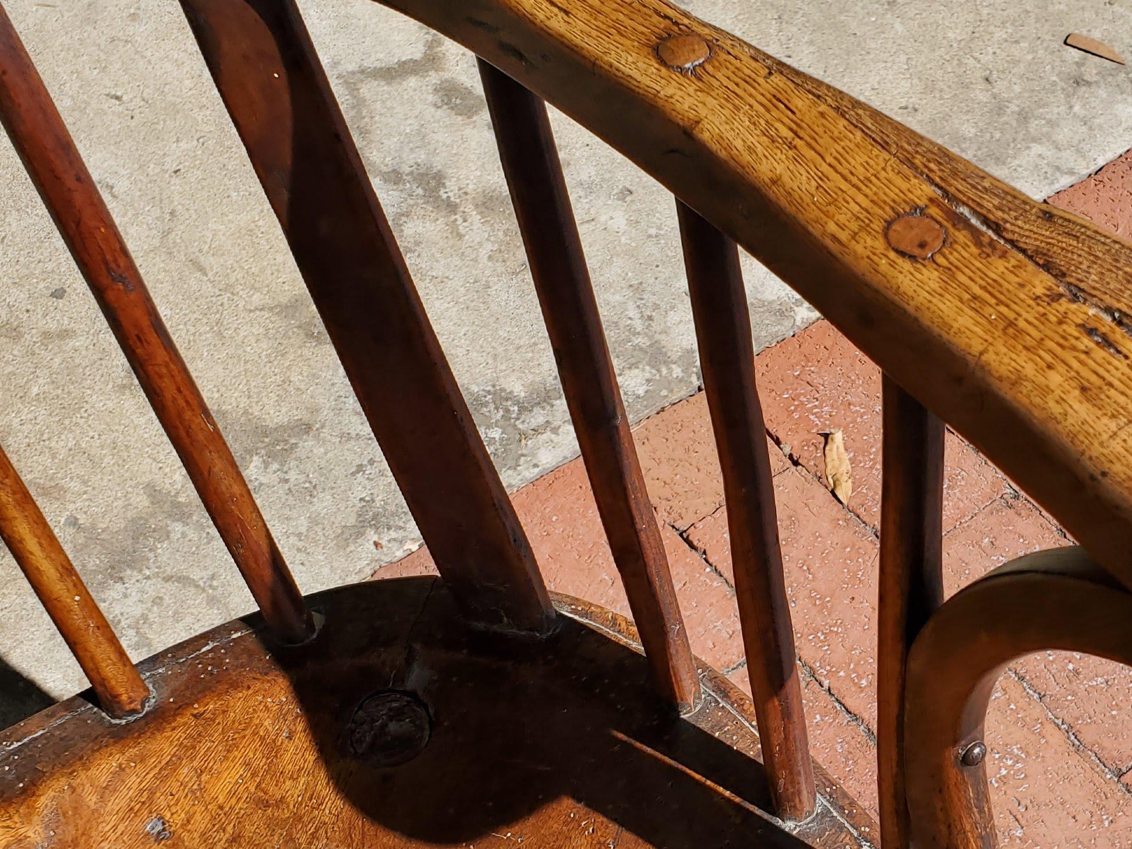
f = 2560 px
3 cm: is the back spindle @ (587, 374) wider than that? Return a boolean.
False
